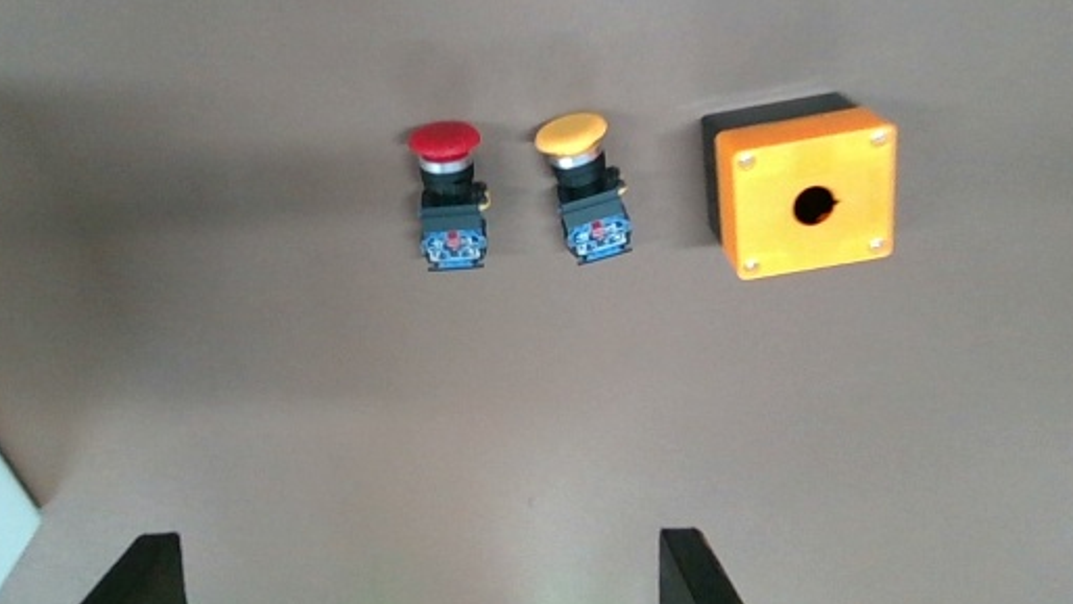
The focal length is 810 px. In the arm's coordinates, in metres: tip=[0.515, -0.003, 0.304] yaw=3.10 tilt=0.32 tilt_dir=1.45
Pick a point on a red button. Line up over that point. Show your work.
Red button: pixel (443, 141)
Where the gripper would land: (462, 130)
Error right in the picture ≈ -0.010 m
Error up in the picture ≈ -0.004 m
Picture right, in the arm's axes = (cos(yaw), sin(yaw)) = (cos(3.10), sin(3.10)) = (-0.999, 0.042)
Picture up, in the arm's axes = (-sin(yaw), cos(yaw)) = (-0.042, -0.999)
Move = error right · picture right + error up · picture up = -0.010 · (-0.999, 0.042) + (-0.004) · (-0.042, -0.999) = (0.010, 0.004) m
Target = tip + move = (0.515, -0.003) + (0.010, 0.004) = (0.525, 0.001) m
Distance to move = √(0.010² + 0.004²) = 0.011 m
Already lined up (within 0.02 m)? 0.011 < 0.02, so yes
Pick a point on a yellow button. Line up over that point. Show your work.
Yellow button: pixel (568, 132)
Where the gripper would land: (462, 130)
Error right in the picture ≈ 0.055 m
Error up in the picture ≈ 0.000 m
Picture right, in the arm's axes = (cos(yaw), sin(yaw)) = (cos(3.10), sin(3.10)) = (-0.999, 0.042)
Picture up, in the arm's axes = (-sin(yaw), cos(yaw)) = (-0.042, -0.999)
Move = error right · picture right + error up · picture up = 0.055 · (-0.999, 0.042) + 0.000 · (-0.042, -0.999) = (-0.055, 0.002) m
Target = tip + move = (0.515, -0.003) + (-0.055, 0.002) = (0.460, -0.001) m
Distance to move = √((-0.055)² + 0.002²) = 0.055 m
Already lined up (within 0.02 m)? 0.055 ≥ 0.02, so no
